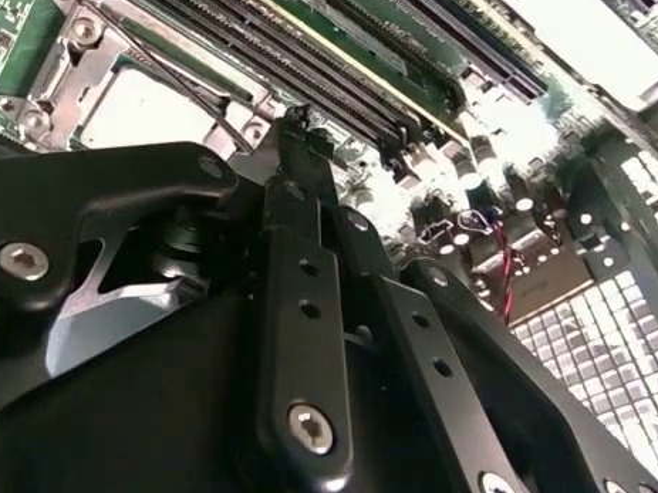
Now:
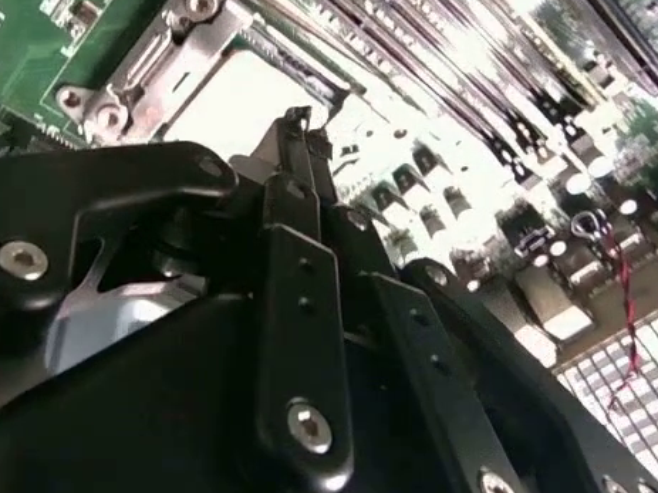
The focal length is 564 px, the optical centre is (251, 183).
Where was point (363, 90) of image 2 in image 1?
[249, 97]
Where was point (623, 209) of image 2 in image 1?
[519, 206]
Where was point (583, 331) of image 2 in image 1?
hidden
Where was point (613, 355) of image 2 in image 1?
hidden
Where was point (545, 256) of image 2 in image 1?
[451, 245]
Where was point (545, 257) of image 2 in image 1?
[451, 247]
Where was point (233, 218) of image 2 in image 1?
on the gripper
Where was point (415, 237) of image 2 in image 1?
hidden
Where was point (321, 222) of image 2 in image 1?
on the gripper
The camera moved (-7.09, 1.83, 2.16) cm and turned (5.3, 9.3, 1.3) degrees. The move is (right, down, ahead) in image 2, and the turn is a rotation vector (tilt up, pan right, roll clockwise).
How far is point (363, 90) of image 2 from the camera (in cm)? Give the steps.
Match in image 1: (249, 97)
Lens distortion: small
With the camera's turn undone = (249, 97) rotated by (-5.3, -9.3, -1.3) degrees = (156, 150)
Shift in x = 156 - 363 = -207 px
Pixels from centre = 156 - 251 = -95 px
Depth = (focal length × move right - pixels from centre × move ahead) / shift = (564 × (-7.09) - (-95) × 2.16) / (-207) = (-3998.76 - (-205.2)) / (-207) = -3793.56 / (-207) = 18.3 cm
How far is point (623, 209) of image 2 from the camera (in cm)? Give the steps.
Match in image 1: (519, 206)
Lens distortion: small
With the camera's turn undone = (519, 206) rotated by (-5.3, -9.3, -1.3) degrees = (416, 251)
Shift in x = 416 - 623 = -207 px
Pixels from centre = 416 - 251 = 165 px
Depth = (focal length × move right - pixels from centre × move ahead) / shift = (564 × (-7.09) - 165 × 2.16) / (-207) = (-3998.76 - 356.4) / (-207) = -4355.16 / (-207) = 21.0 cm
